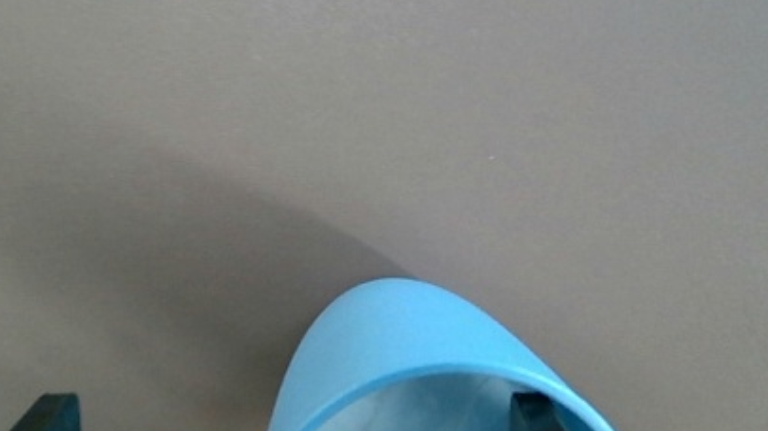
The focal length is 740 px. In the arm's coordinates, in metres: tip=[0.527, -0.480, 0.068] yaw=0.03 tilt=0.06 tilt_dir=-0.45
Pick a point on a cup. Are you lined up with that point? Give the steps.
Cup: at (384, 373)
Where the gripper would land: (296, 409)
Error right in the image ≈ 0.018 m
Error up in the image ≈ 0.015 m
Image right, in the arm's axes = (cos(yaw), sin(yaw)) = (cos(0.03), sin(0.03)) = (1.000, 0.030)
Image up, in the arm's axes = (-sin(yaw), cos(yaw)) = (-0.030, 1.000)
Move = error right × image right + error up × image up = 0.018 × (1.000, 0.030) + 0.015 × (-0.030, 1.000) = (0.018, 0.016) m
Target = tip + move = (0.527, -0.480) + (0.018, 0.016) = (0.545, -0.464) m
Distance to move = √(0.018² + 0.016²) = 0.024 m
Lined up (within 0.02 m)? 0.024 ≥ 0.02, so no
